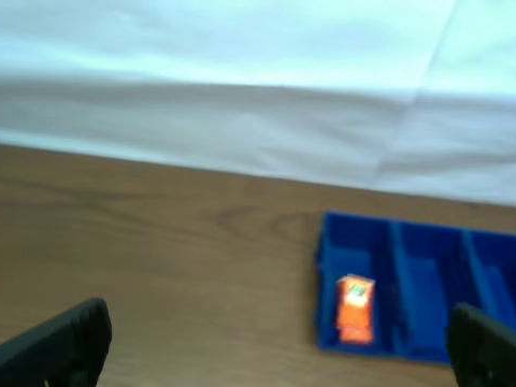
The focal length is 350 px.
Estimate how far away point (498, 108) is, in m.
0.463
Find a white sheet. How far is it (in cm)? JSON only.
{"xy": [444, 98], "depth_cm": 45.9}
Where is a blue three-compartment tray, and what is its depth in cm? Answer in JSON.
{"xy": [436, 267], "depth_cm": 52.2}
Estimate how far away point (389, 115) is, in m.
0.489
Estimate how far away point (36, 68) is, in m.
0.494
